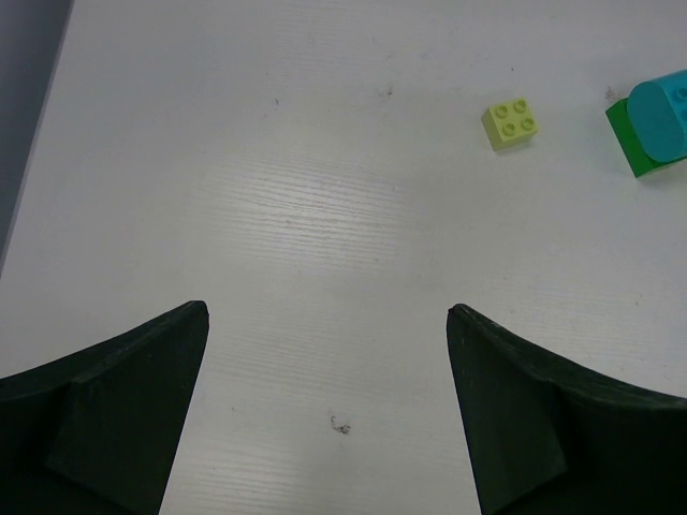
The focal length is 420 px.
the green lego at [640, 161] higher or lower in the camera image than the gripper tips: higher
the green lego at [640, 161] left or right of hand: right
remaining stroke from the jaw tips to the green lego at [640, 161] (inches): 7.7
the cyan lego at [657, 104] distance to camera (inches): 11.9
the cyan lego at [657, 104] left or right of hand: right
